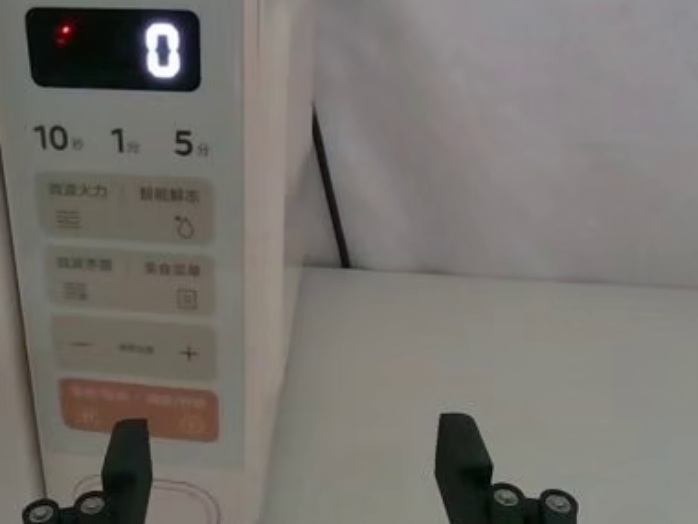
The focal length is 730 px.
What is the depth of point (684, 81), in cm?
47.1
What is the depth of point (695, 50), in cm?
46.3
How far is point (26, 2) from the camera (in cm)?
21.1
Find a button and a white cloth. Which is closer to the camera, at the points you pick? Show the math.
Button: pixel (155, 350), depth ≈ 25.0 cm
White cloth: pixel (583, 46), depth ≈ 47.1 cm
Comparison: 25.0 < 47.1
Closer to the camera: button
